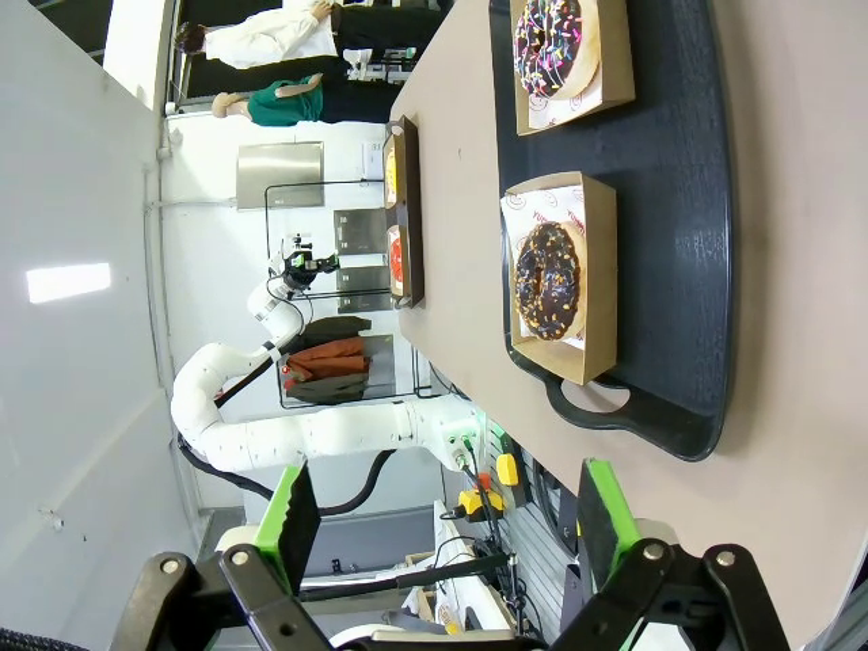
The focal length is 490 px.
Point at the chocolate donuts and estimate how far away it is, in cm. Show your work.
Pixel: (545, 281)
Endpoints: (547, 221), (547, 339)
Size in the image = 339 - 221 = 118 px
Real size ≈ 9.2 cm
Distance = focal length · real size / size in the image = 490 · 9.2 / 118 = 38.2 cm
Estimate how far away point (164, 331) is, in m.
4.055
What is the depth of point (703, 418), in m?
0.252
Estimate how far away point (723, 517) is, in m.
0.241
